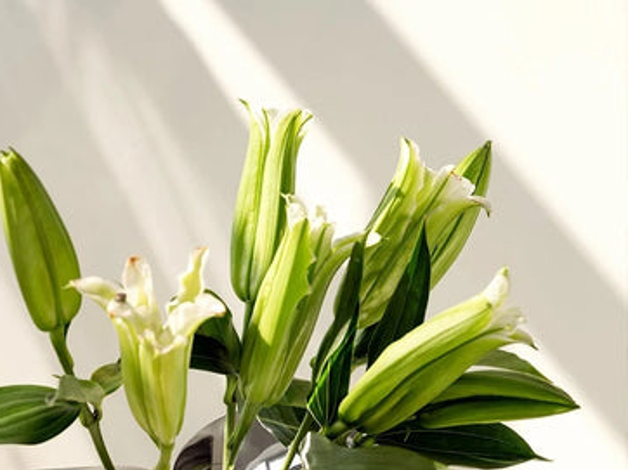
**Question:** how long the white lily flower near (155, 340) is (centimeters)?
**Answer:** 11.1 cm

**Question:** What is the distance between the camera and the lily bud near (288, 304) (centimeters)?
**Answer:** 121.3 cm

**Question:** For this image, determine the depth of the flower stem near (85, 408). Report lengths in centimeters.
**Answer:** 124.8 cm

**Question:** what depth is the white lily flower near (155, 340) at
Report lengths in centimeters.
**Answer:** 118.0 cm

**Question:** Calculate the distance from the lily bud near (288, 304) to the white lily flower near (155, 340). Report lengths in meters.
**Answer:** 0.084 m

